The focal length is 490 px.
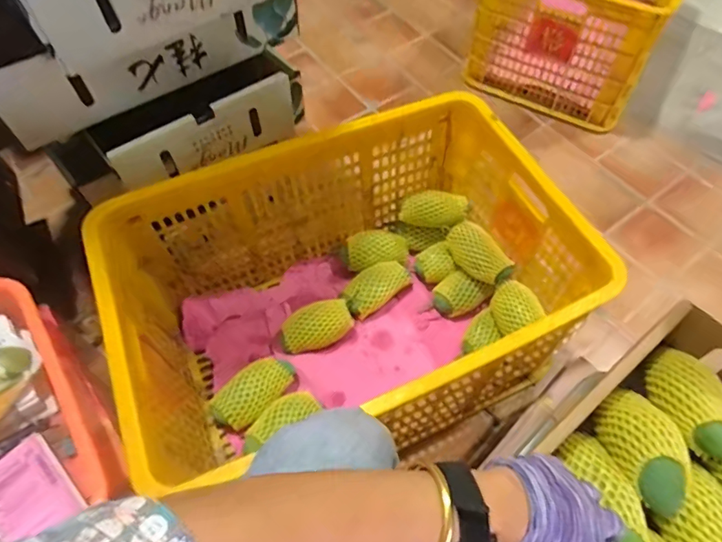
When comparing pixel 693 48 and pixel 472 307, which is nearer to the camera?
pixel 472 307

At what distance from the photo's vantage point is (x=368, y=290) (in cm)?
86.2

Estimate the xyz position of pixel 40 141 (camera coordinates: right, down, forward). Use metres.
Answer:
(-0.423, -0.171, 0.675)

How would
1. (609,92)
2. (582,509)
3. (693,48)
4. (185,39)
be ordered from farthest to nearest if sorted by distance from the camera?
(693,48)
(609,92)
(185,39)
(582,509)

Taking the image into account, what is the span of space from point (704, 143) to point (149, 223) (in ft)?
4.104

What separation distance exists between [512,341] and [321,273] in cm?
48.0

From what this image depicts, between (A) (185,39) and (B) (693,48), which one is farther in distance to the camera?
(B) (693,48)

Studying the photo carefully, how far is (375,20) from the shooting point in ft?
4.465

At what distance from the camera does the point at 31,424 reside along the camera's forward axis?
0.633m

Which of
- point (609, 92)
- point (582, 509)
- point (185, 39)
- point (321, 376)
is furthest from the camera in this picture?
point (609, 92)

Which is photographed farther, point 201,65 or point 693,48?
point 693,48

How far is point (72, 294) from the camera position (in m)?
0.951

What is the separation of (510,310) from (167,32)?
0.619 metres

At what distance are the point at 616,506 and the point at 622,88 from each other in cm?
100.8

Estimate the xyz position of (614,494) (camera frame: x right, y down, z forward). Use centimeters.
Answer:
(20.9, 18.4, 38.9)

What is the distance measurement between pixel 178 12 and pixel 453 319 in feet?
2.025

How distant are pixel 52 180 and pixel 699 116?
1.550 meters

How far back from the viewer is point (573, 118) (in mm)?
1179

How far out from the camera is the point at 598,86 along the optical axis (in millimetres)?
1098

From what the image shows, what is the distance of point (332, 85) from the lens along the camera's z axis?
1243 millimetres

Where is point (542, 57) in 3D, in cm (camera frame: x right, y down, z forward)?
(42.3, -49.5, 111.0)

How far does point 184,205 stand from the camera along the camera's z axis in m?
0.720

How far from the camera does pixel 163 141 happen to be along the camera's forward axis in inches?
27.59
